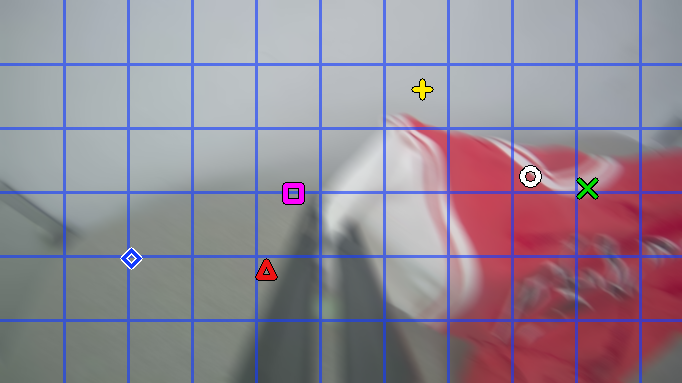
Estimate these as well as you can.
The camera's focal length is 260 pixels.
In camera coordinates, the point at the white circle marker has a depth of 0.213 m.
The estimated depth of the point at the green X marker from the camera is 0.220 m.
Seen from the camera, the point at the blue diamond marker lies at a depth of 0.342 m.
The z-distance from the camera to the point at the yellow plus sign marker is 0.509 m.
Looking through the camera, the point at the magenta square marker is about 0.420 m away.
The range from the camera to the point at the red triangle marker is 0.323 m.
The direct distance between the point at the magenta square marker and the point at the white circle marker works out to 0.312 m.
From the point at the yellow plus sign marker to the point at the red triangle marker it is 0.427 m.
